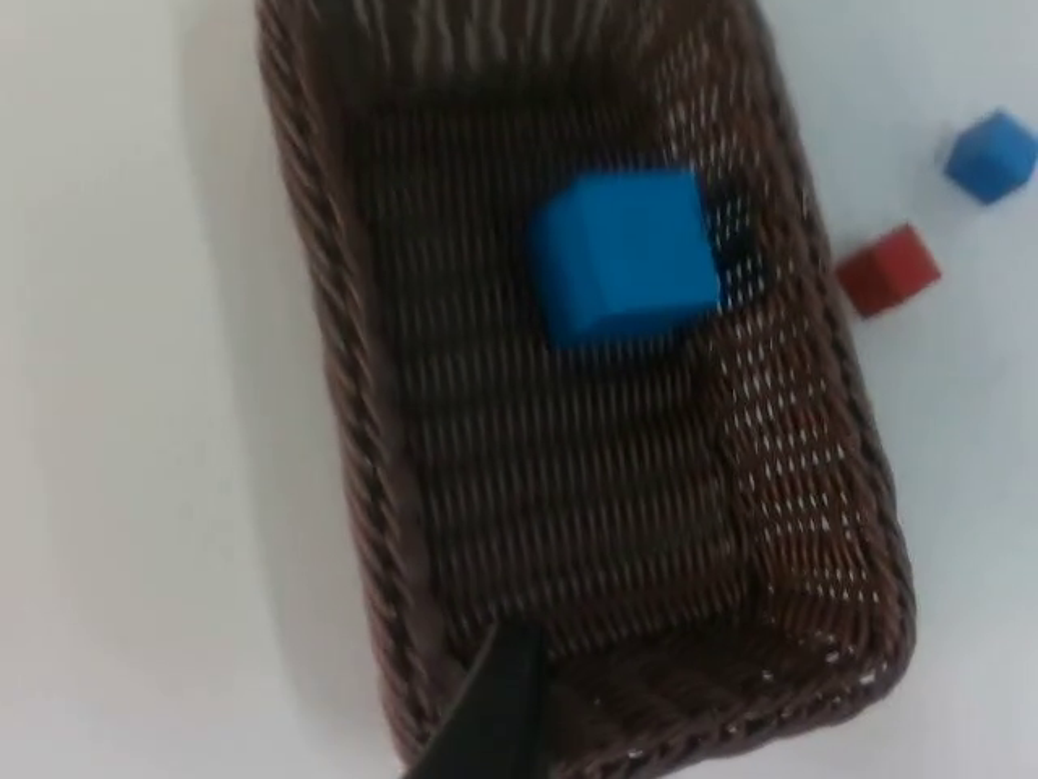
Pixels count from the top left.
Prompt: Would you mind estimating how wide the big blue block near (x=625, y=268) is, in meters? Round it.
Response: Around 0.07 meters

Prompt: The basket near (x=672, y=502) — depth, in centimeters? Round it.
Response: Around 40 centimeters

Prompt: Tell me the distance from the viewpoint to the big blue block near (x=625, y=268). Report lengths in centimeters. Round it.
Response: Around 36 centimeters

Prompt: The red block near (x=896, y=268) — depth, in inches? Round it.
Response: Around 17 inches

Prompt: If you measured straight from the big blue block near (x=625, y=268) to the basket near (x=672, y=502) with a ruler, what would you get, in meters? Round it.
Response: Around 0.10 meters

